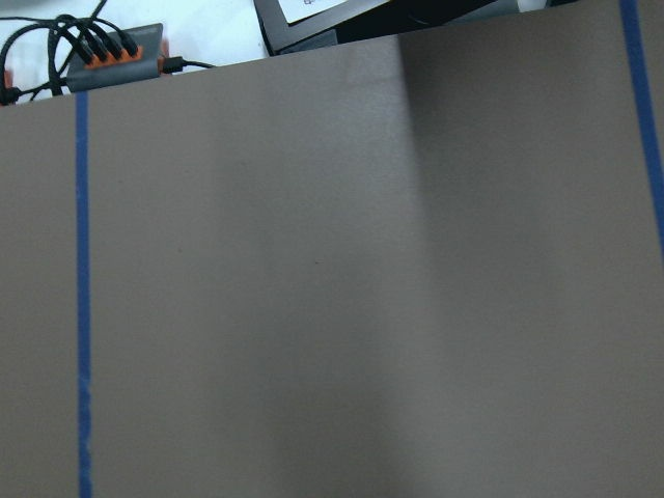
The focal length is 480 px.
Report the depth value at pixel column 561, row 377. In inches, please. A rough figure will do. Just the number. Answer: 12
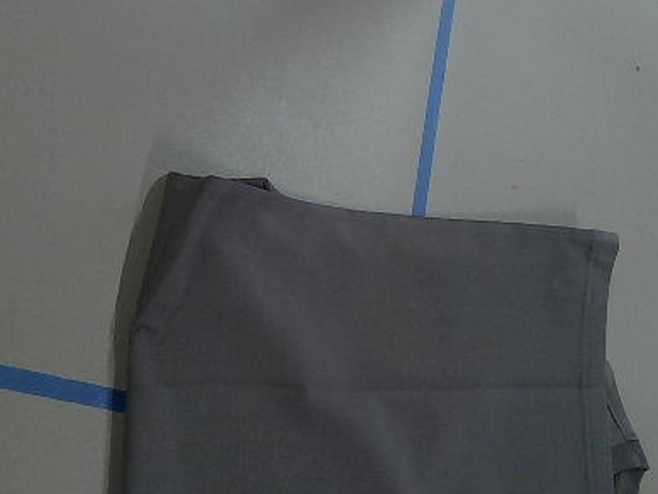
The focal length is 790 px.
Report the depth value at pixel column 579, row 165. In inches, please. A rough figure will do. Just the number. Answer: 22
